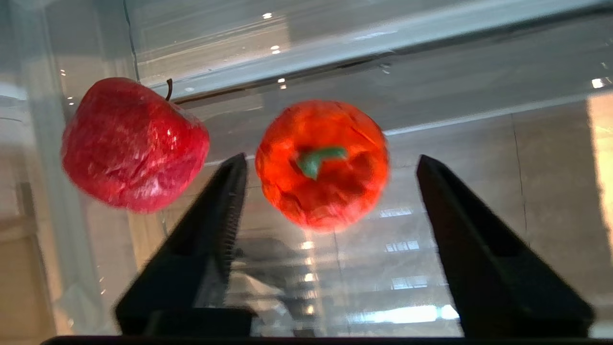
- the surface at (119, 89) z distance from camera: 17.7 cm
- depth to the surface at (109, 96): 17.4 cm
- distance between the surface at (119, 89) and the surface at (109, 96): 0.6 cm
